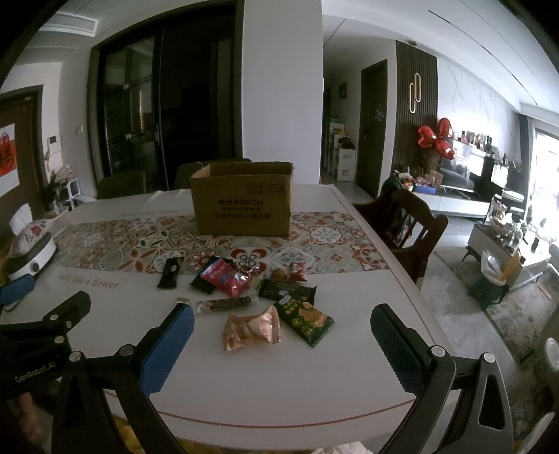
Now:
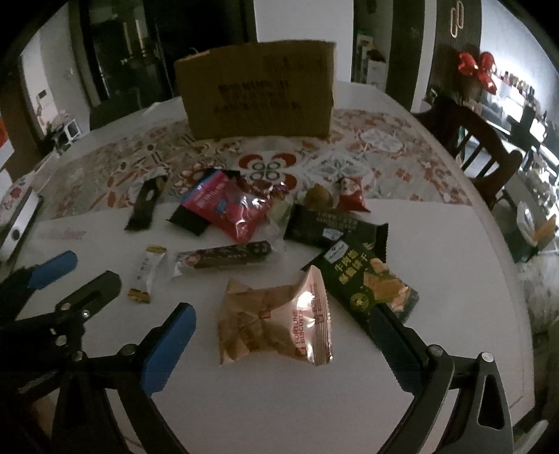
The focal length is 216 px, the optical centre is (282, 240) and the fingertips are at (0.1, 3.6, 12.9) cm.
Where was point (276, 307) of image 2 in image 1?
[254, 318]
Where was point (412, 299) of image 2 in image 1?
[329, 321]
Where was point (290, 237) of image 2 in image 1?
[261, 295]
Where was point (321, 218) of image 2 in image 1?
[278, 285]
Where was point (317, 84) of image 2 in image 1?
[280, 202]
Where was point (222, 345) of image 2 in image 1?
[225, 342]
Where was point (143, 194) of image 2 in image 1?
[168, 267]
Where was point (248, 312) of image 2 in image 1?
[241, 321]
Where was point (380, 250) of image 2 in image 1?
[311, 299]
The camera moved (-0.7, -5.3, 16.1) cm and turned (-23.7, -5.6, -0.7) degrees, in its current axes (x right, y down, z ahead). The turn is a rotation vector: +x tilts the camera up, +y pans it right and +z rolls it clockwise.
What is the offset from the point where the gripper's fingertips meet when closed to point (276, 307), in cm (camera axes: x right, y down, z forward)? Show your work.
Same point in image 1: (254, 318)
Lens distortion: too large to triangulate
Depth by eye: about 12.1 cm
Right of the camera: about -0.4 cm
Down from the camera: about 3.9 cm
From the fingertips = (right, down, depth) - fingertips = (-0.4, 3.9, 12.1) - (0.1, 3.6, 12.9) = (-0.5, 0.3, -0.8) cm
Between the fingers? yes
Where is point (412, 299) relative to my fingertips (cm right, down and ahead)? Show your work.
Same point in image 1: (329, 321)
Lens distortion: large, but it has little effect on this depth
With the camera's turn undone = (329, 321) rotated by (23.7, 5.6, 0.7) degrees = (348, 230)
Shift in y = 230 - 299 = -69 px
Pixels from centre = 230 - 240 = -10 px
Depth = (focal length * move down - pixels from centre * move ahead) / shift = (216 * (-5.3) - (-10) * 16.1) / (-69) = (-1144.8 - (-161)) / (-69) = -983.8 / (-69) = 14.3 cm
Right of the camera: about 10.2 cm
Down from the camera: about 4.6 cm
From the fingertips = (right, down, depth) - fingertips = (10.2, 4.6, 14.3) - (0.1, 3.6, 12.9) = (10.1, 1.0, 1.4) cm
Between the fingers? no
